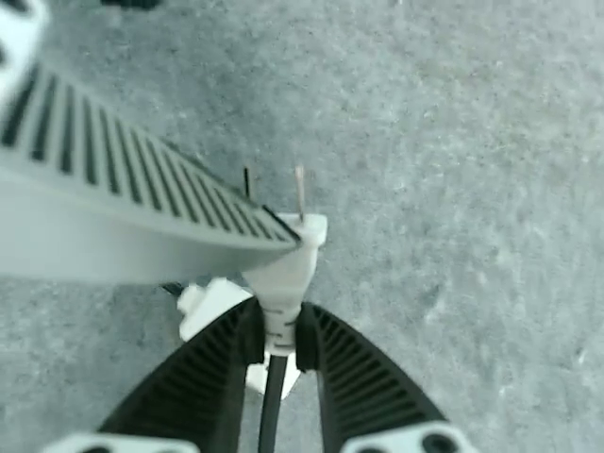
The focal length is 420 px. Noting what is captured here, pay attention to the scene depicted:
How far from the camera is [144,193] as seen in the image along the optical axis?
65mm

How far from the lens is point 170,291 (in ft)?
0.605

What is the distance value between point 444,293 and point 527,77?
0.130 metres

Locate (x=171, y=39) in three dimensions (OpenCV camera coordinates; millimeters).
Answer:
(-73, -97, 220)

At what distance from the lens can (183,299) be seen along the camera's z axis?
0.571 ft

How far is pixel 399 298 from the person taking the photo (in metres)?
0.190

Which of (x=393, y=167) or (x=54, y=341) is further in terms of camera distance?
(x=393, y=167)

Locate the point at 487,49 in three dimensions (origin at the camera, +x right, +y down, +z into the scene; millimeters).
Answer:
(94, -97, 233)

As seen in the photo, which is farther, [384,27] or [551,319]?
[384,27]

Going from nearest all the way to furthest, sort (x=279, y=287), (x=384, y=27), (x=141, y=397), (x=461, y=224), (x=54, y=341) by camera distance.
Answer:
(x=141, y=397)
(x=279, y=287)
(x=54, y=341)
(x=461, y=224)
(x=384, y=27)

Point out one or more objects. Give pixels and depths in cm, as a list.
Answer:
- white two-prong plug (283, 263): 10.3 cm

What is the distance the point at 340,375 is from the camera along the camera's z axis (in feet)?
0.314

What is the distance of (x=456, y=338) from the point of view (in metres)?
0.186

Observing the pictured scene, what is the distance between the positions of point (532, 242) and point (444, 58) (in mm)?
107

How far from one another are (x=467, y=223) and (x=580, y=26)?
0.145 metres

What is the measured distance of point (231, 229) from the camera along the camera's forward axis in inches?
3.15

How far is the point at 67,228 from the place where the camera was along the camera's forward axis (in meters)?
0.054

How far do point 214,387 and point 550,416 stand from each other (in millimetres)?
158
